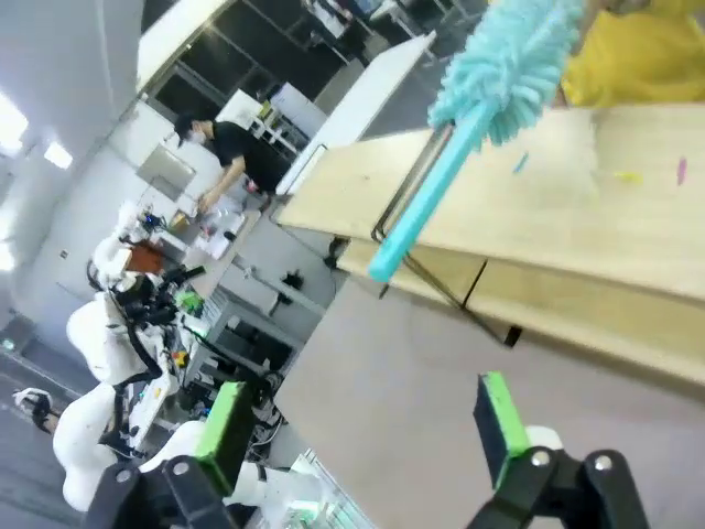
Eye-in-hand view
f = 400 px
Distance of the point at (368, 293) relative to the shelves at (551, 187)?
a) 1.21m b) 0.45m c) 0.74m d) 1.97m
c) 0.74m
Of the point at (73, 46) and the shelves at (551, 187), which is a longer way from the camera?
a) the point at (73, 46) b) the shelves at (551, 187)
a) the point at (73, 46)
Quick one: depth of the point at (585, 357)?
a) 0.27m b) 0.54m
b) 0.54m
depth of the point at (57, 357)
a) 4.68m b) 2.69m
a) 4.68m
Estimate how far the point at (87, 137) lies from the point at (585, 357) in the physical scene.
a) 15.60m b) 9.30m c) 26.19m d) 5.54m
d) 5.54m
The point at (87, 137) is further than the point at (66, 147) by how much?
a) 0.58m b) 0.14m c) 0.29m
a) 0.58m
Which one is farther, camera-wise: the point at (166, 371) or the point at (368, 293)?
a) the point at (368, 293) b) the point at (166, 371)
b) the point at (166, 371)
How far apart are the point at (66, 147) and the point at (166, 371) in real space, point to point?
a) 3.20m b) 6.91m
a) 3.20m
